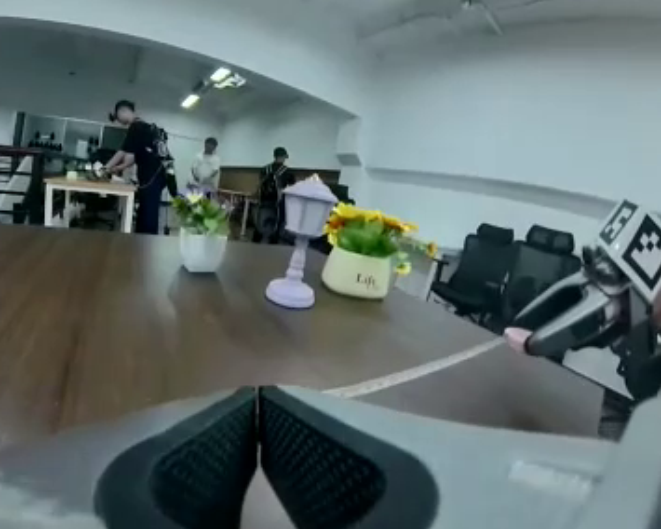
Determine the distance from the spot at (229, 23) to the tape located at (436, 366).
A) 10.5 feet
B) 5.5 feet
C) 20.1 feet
A
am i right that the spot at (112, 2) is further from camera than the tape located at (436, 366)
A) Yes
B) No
A
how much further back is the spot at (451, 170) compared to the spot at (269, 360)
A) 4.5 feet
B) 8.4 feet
B
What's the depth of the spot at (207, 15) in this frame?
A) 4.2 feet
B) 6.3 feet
B
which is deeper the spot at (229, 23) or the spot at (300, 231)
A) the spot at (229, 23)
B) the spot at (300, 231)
A
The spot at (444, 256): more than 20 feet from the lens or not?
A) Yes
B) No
B
